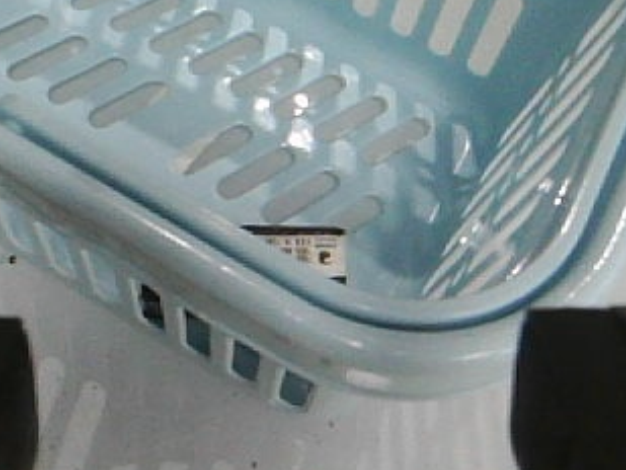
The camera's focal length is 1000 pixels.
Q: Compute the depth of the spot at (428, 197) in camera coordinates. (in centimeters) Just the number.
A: 43.5
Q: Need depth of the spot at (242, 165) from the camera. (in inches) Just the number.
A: 16.9
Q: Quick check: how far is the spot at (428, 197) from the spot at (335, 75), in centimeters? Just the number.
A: 7.1
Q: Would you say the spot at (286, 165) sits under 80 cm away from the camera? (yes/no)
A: Yes.
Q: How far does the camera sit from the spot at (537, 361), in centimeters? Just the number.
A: 10.4
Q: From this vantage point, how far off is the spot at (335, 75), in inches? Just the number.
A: 17.9
